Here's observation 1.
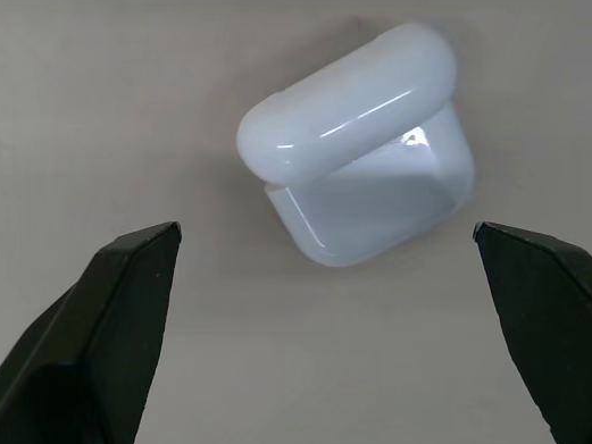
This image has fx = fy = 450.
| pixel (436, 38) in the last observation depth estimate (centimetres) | 9 |
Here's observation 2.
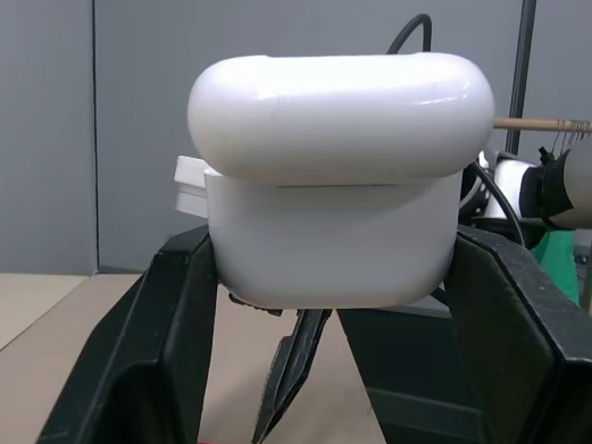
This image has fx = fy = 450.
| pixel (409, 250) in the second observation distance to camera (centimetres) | 9 |
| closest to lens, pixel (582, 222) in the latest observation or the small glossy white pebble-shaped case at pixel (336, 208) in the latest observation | small glossy white pebble-shaped case at pixel (336, 208) in the latest observation |
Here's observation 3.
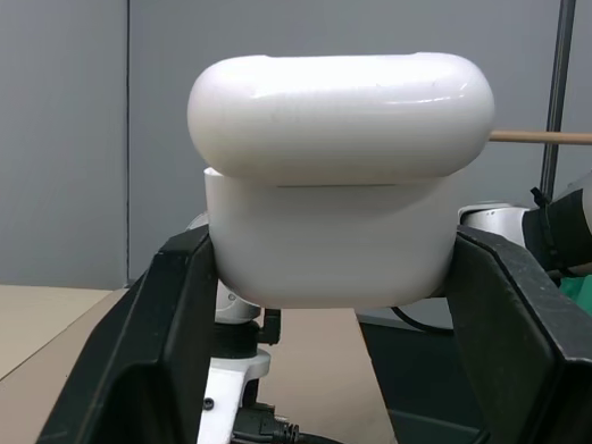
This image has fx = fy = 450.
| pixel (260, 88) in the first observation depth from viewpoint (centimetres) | 11 |
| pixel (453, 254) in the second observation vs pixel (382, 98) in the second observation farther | pixel (453, 254) in the second observation |
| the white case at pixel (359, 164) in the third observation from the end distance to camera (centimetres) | 10 |
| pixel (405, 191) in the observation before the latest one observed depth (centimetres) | 8 |
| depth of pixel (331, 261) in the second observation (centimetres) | 9 |
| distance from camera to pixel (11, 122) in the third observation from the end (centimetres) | 11 |
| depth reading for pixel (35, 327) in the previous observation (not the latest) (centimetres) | 56 |
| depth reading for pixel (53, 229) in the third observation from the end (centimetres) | 12 |
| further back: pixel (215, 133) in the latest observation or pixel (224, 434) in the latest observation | pixel (224, 434) in the latest observation |
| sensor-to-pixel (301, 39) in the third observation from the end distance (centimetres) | 11 |
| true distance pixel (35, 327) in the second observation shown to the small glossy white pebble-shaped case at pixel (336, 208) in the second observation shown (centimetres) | 60 |
